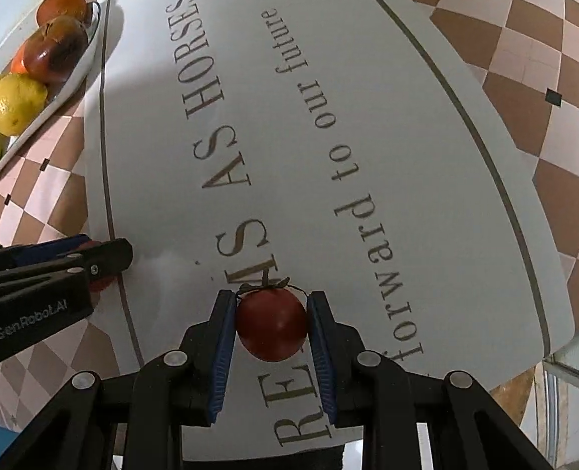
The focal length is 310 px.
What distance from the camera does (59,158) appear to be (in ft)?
0.687

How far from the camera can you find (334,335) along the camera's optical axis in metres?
0.089

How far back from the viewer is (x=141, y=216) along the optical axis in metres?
0.178

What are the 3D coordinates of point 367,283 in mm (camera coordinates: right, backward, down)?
(37, -144, 23)

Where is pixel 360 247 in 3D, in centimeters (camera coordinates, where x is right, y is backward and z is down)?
(3.4, -14.7, 0.6)

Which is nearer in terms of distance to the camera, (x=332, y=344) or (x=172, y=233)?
(x=332, y=344)

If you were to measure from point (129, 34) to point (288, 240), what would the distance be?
244 millimetres

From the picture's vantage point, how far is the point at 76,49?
0.597 feet

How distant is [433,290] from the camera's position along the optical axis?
0.136 meters

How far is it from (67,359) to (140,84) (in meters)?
0.223

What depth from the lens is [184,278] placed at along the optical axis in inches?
6.52

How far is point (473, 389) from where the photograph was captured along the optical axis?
0.060 meters

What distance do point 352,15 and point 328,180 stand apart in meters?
0.120

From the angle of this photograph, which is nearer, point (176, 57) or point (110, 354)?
point (110, 354)

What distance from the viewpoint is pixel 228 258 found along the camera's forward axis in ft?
0.529

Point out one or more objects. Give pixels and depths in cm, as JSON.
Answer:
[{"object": "tomato", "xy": [271, 323], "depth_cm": 10.7}]

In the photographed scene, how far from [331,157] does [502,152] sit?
0.097 m

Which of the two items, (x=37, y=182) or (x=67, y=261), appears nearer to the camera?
(x=67, y=261)
